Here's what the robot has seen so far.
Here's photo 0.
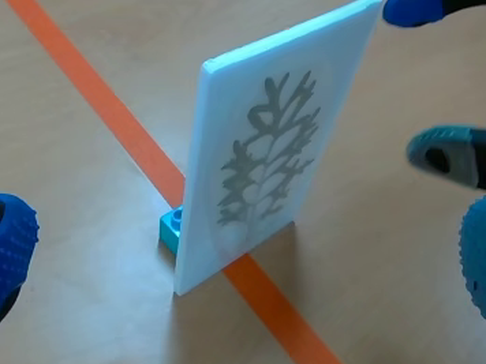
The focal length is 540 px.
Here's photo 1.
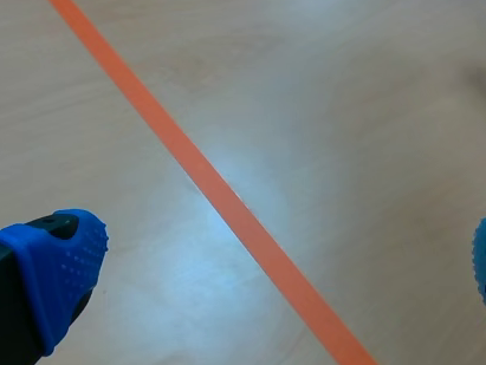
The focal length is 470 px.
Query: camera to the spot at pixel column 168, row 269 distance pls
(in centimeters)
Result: 28.2 cm
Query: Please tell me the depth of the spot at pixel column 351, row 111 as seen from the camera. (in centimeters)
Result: 37.8 cm
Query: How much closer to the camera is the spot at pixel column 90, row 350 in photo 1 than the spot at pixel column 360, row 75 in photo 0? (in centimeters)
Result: 14.5 cm
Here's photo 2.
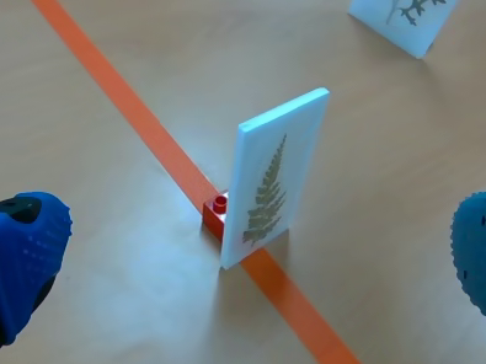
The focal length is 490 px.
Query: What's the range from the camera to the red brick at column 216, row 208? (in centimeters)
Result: 29.0 cm
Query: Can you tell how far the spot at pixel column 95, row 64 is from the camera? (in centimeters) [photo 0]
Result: 35.8 cm
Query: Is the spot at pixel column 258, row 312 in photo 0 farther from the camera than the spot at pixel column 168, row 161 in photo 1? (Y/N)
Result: N
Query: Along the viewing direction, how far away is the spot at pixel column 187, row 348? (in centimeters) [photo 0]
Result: 26.0 cm
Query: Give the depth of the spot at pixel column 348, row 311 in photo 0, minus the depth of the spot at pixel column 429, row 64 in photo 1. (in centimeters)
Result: -13.9 cm
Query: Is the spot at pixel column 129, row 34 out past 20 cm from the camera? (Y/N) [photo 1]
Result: Y
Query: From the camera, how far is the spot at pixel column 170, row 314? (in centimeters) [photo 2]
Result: 26.4 cm
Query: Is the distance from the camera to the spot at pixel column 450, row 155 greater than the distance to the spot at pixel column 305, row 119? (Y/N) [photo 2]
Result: Y
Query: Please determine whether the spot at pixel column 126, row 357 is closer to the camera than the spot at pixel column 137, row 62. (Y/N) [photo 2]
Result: Y
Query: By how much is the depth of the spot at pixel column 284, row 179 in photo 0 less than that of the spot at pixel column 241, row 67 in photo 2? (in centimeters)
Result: 12.3 cm
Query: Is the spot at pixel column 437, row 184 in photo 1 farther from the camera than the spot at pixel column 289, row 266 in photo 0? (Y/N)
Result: Y
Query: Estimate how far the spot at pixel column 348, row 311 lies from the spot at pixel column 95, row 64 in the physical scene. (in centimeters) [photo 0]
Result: 22.6 cm
